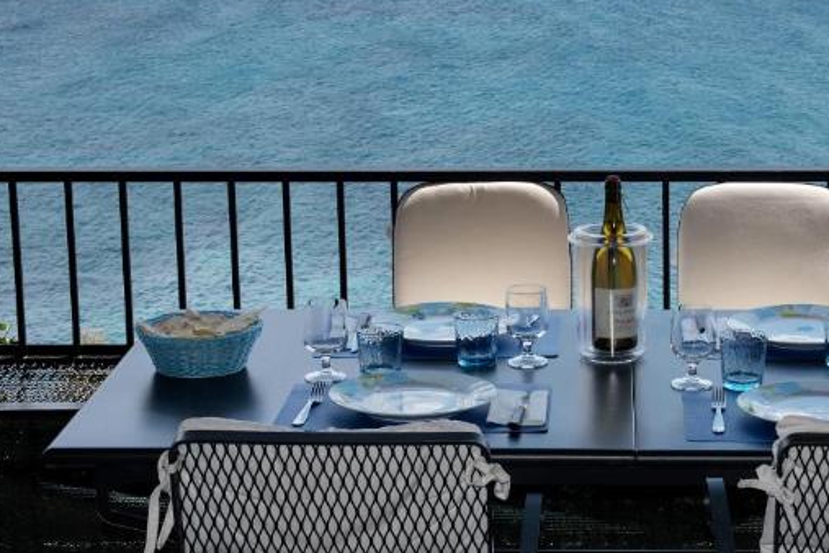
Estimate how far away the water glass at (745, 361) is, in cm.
261.9
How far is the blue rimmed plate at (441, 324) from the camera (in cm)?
297.3
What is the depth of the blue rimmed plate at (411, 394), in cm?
256.8
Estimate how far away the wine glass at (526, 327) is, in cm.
291.4
